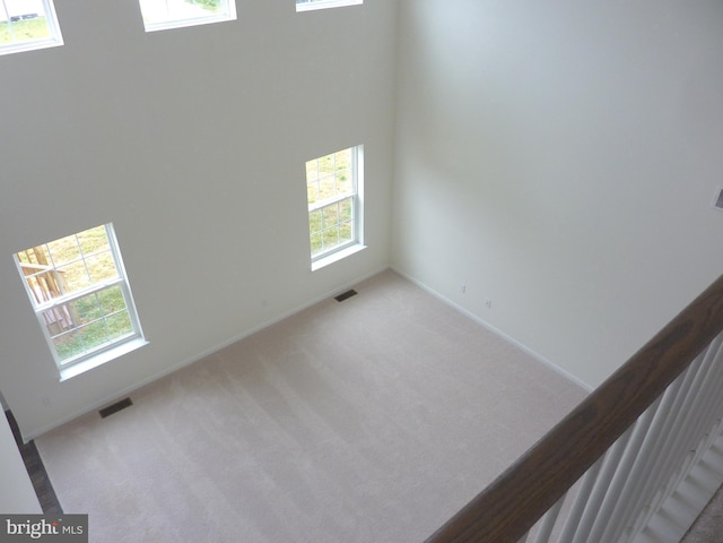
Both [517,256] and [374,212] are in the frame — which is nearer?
[517,256]

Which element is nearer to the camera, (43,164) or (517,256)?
(43,164)

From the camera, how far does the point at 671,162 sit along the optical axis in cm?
439

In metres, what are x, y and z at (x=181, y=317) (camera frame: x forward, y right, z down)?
(5.77, -1.89, 0.48)

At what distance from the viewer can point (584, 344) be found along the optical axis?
5.59m

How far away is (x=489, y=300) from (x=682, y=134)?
2737 millimetres

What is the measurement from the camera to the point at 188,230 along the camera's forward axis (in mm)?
5391

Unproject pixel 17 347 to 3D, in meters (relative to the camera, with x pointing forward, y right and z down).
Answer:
(4.80, -3.00, 0.66)

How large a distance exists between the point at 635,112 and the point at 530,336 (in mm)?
2611

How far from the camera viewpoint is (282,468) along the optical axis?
491 cm

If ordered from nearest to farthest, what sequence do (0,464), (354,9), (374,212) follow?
1. (0,464)
2. (354,9)
3. (374,212)

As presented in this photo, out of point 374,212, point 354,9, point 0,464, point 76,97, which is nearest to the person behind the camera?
point 0,464

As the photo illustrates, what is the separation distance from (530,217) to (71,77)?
4.25 meters

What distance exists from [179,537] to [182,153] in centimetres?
326

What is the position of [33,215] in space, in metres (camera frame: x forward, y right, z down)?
(4.43, -2.63, -0.45)

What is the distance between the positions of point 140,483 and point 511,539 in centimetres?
482

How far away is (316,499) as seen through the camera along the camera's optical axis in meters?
4.66

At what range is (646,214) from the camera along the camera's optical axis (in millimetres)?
4668

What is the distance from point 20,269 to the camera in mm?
4578

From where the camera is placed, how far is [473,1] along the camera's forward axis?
17.3 feet

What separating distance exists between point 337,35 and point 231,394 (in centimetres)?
381

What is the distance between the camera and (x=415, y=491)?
473 cm

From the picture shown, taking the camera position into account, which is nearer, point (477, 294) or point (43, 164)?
point (43, 164)
